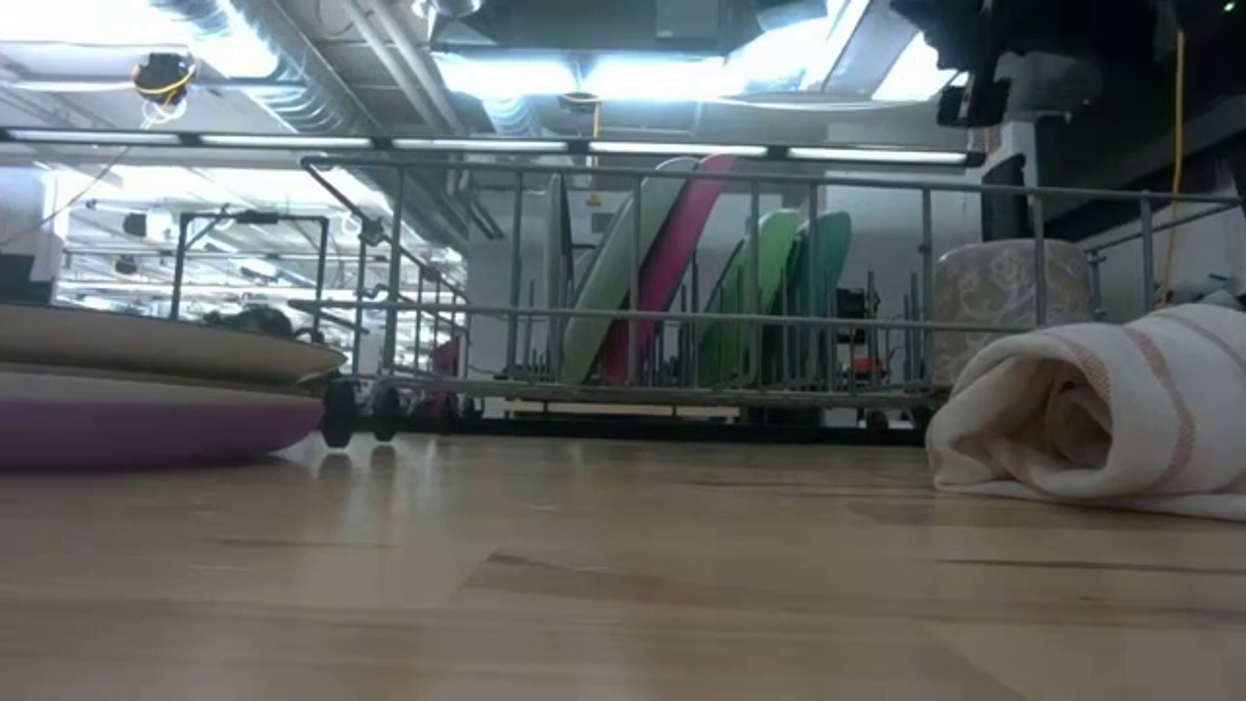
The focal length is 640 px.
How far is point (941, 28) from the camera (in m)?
0.462
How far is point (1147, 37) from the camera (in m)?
0.479
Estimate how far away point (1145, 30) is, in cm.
47.5
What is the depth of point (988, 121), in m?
0.464
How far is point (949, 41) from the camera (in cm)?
47.8
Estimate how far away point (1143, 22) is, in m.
0.471
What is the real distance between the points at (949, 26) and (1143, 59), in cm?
16.4
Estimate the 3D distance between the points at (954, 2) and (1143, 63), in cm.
14.5
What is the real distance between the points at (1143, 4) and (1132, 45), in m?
0.028
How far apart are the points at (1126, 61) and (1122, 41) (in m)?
0.020
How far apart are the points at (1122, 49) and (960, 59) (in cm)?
13.2
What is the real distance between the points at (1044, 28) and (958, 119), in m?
0.081
